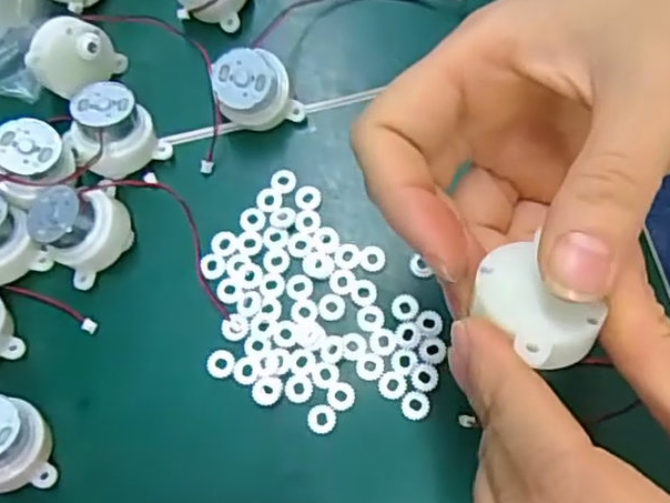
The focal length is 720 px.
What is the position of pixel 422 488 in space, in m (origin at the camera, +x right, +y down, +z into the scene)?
(0.032, 0.087, 0.262)

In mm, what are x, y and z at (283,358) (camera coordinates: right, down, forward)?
(-20, 41, 278)

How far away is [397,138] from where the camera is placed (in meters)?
0.186

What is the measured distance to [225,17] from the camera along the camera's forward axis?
1.061ft

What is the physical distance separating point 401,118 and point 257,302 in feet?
0.402

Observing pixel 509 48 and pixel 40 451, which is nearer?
pixel 509 48

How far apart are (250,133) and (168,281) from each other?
0.237 ft

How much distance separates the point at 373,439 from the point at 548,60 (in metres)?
0.152

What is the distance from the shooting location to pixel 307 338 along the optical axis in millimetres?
279

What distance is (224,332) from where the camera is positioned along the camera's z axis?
0.284 m

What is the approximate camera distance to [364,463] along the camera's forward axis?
0.266 metres

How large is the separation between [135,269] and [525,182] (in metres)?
0.163

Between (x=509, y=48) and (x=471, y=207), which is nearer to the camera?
(x=509, y=48)

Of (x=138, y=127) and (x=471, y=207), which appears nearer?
(x=471, y=207)

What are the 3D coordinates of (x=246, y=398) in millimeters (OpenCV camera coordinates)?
(-33, 56, 275)

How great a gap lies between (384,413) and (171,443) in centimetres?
8.1

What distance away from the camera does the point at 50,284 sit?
0.964 ft

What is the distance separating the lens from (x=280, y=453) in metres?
0.270

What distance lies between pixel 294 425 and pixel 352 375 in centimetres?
2.9

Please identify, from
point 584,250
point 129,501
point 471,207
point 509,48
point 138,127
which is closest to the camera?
point 584,250

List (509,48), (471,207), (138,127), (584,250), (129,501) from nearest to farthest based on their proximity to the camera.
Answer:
(584,250)
(509,48)
(471,207)
(129,501)
(138,127)

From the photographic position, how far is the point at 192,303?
0.289 meters

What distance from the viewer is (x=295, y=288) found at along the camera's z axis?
0.287 m
